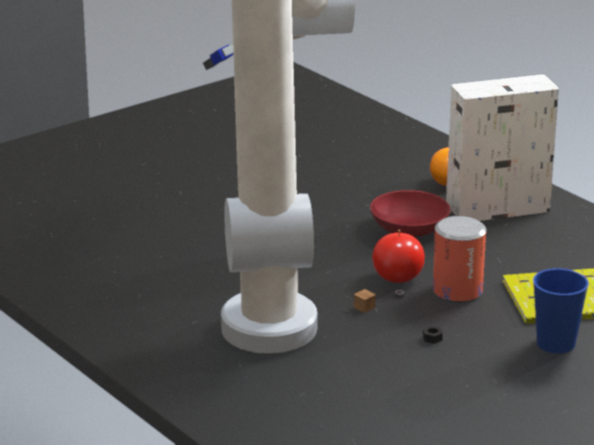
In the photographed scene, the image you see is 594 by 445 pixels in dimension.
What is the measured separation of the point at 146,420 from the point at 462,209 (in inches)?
28.32

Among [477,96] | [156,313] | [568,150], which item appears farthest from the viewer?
[568,150]

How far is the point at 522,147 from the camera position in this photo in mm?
2884

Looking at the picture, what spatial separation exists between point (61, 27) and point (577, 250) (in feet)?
7.189

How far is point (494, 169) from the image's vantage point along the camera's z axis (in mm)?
2887

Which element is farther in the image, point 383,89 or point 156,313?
point 383,89

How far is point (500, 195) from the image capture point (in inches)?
114.62

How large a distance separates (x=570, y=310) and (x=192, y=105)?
1.068m

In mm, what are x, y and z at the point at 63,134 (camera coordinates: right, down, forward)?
(-415, -156, 3225)

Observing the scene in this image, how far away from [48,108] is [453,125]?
6.798ft

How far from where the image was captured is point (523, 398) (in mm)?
2445

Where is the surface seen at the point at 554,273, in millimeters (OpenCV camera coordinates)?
(364, 73, 2563)

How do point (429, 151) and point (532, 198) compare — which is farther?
point (429, 151)

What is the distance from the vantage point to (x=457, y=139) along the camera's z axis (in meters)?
2.872

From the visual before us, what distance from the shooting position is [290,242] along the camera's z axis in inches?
97.96

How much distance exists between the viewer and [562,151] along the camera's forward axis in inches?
211.00

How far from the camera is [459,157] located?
2869 mm
